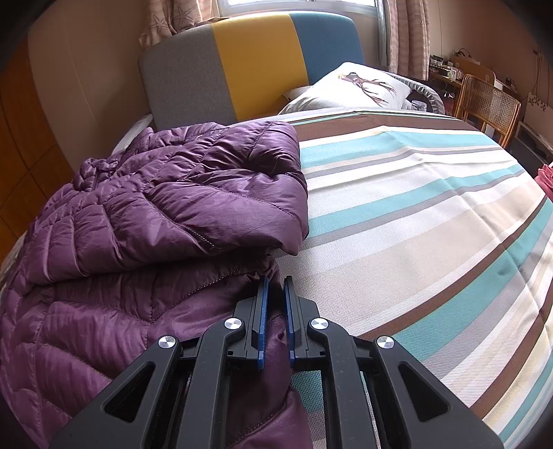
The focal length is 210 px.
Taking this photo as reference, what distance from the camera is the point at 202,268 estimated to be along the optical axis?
104 mm

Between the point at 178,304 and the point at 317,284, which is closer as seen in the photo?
the point at 178,304

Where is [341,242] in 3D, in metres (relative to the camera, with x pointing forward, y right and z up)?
(0.138, 0.043, -0.008)

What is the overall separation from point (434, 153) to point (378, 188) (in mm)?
124

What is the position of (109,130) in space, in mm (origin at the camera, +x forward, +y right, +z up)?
(897, -1007, 600)

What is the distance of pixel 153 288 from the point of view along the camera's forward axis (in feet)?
0.342

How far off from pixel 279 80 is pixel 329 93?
382mm

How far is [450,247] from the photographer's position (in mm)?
119

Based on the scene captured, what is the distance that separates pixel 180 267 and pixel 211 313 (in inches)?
1.24

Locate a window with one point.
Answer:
[297, 5]

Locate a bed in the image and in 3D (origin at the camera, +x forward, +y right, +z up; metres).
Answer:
[414,214], at (0.144, 0.109, 0.012)

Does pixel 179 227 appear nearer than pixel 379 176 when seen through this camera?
Yes

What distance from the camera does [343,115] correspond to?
0.274m

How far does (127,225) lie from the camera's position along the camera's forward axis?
11.2 cm

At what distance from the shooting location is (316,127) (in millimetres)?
259

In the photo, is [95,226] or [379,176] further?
[379,176]

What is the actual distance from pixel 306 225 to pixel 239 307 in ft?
0.193

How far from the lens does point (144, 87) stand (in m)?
0.632

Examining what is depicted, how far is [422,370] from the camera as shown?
4.5 centimetres
